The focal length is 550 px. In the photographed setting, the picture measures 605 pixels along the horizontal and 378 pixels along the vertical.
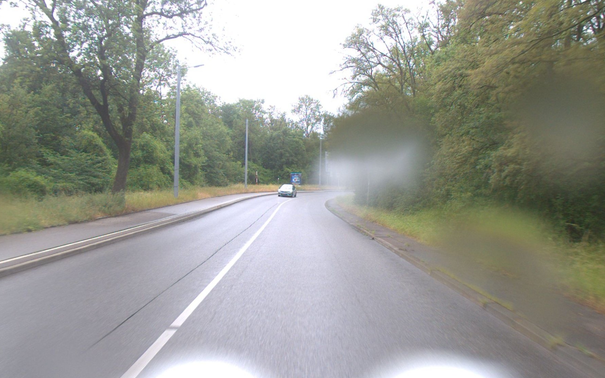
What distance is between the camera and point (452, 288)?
9.00m

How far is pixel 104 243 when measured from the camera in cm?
1405

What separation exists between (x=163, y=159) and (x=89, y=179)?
11897 mm

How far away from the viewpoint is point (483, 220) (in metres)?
17.0

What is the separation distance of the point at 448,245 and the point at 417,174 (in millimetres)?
17763

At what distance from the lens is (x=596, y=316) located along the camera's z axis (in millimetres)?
6485

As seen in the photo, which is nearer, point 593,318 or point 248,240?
point 593,318

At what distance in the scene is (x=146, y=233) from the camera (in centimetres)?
1774

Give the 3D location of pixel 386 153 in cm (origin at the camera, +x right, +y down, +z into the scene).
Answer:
(440, -177, 2861)

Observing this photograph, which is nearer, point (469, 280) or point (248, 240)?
point (469, 280)

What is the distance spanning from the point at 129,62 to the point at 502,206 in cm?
1611

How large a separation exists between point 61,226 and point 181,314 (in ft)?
42.3

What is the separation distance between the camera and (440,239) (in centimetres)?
1564

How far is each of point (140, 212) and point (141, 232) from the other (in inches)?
393

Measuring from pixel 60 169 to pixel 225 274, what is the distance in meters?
28.7

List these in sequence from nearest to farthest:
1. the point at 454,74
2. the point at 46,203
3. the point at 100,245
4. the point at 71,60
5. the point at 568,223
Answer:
the point at 100,245, the point at 568,223, the point at 454,74, the point at 71,60, the point at 46,203

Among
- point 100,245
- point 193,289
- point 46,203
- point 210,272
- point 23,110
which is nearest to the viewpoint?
point 193,289

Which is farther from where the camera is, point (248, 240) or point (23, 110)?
point (23, 110)

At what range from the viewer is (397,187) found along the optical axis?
35382 mm

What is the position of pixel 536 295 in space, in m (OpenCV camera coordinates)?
(3.35, 1.46, 7.83)

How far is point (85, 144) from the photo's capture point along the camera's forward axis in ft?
121

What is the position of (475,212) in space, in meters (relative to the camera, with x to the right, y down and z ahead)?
(5.63, 0.74, 17.83)

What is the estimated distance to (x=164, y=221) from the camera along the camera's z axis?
22.0 metres
